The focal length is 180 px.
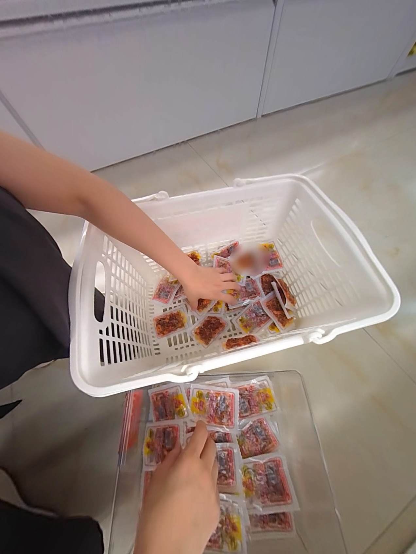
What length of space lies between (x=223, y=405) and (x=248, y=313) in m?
0.20

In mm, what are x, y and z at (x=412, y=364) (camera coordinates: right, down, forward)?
(469, 201, 417)

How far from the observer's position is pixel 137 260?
1.455 feet

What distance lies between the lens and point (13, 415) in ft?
1.26

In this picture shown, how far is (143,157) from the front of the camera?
2.551 ft

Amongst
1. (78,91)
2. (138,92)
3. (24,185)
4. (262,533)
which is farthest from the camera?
(138,92)

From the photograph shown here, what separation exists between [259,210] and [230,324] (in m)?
0.28

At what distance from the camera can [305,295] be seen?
0.41 m

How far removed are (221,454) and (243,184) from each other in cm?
49.1

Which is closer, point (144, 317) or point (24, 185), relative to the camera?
point (24, 185)

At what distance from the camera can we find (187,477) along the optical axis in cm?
20.1

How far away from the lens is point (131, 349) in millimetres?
336

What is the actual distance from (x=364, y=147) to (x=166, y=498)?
1.22 meters

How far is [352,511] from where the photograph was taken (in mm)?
302

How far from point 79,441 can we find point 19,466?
0.11 meters

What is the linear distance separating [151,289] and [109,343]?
225mm

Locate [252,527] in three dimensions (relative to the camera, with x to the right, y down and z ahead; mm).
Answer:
(71, 402, 291)

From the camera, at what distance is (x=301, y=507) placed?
0.955ft

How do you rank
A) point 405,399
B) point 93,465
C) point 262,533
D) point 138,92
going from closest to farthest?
1. point 262,533
2. point 93,465
3. point 405,399
4. point 138,92

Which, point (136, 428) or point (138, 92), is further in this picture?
point (138, 92)

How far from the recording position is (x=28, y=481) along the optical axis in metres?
0.34

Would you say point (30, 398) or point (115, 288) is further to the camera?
point (30, 398)

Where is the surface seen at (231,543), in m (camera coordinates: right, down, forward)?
(0.034, 0.387, 0.264)
